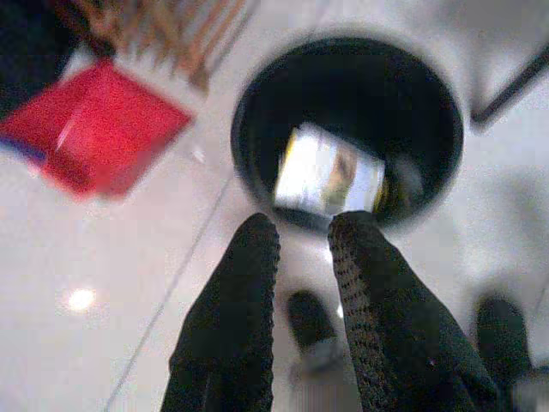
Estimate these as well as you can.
Which is closer to the camera if you compare the bin at [429, 111] and the packet at [331, 172]?
bin

Which is the more distant of pixel [468, 298] and pixel [346, 236]?
pixel [468, 298]

How far are the packet at [331, 172] and the bin at [429, 111] from each other? In inches, please.
7.0

